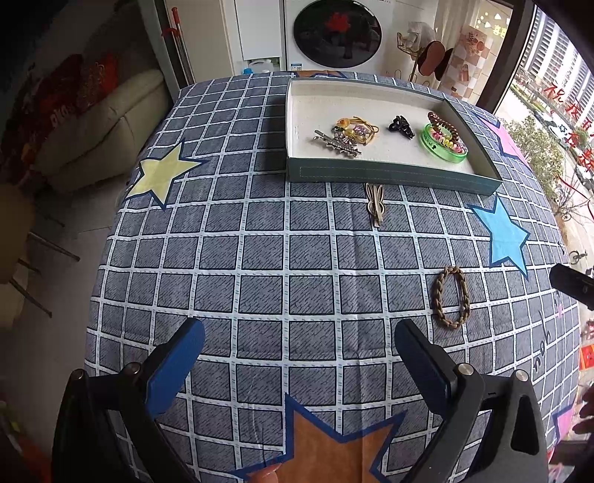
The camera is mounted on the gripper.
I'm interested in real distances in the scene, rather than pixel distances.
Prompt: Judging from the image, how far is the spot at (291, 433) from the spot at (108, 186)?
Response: Just about 60.0 inches.

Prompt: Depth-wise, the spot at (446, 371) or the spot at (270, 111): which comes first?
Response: The spot at (446, 371) sits closer.

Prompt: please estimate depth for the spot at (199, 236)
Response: 8.5 inches from the camera.

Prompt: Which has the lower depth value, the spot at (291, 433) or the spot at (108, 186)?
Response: The spot at (291, 433) is in front.

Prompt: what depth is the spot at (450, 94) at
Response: I'd say 28.7 inches.

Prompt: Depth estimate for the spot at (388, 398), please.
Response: Approximately 6.1 inches.

